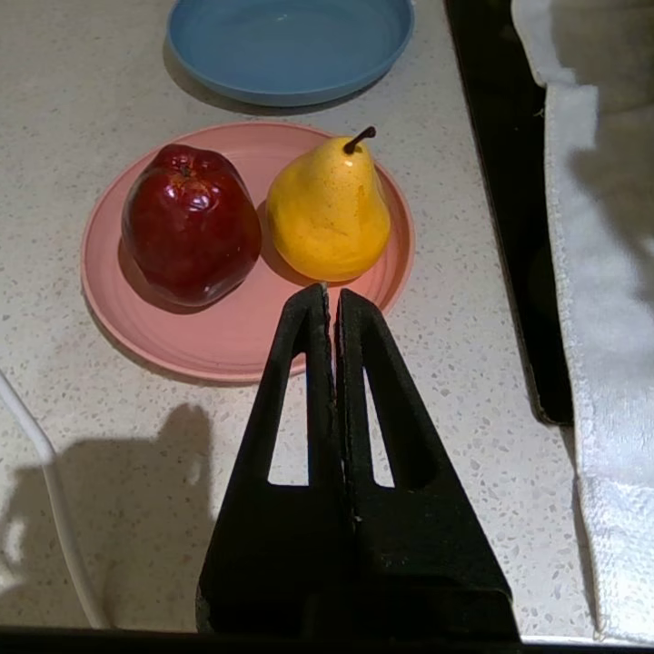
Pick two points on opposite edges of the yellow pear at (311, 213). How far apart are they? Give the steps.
True span ≈ 6.3 cm
Opposite edges: (269, 222), (385, 200)
Span in the image = √((385 − 269)² + (222 − 200)²) = 118 px
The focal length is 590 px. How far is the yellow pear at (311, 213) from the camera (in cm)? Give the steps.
Distance = focal length × true span / span in the image = 590 × 6.3 / 118 = 31.5 cm
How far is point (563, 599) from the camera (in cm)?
25.9
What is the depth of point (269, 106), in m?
0.445
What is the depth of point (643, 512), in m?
0.270
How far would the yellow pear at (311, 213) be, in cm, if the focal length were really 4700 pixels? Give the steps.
Distance = focal length × true span / span in the image = 4700 × 6.3 / 118 = 250.9 cm
